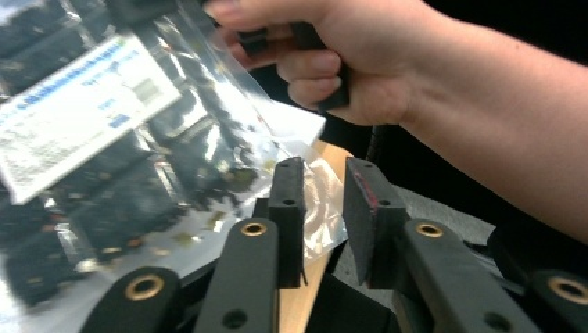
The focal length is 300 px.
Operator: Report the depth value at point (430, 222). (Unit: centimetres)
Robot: 7.2 cm
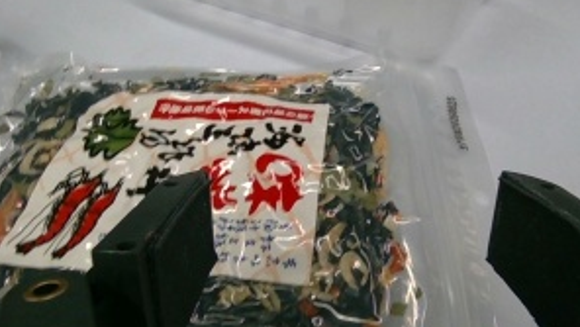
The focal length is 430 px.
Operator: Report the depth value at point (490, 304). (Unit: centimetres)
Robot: 14.6 cm
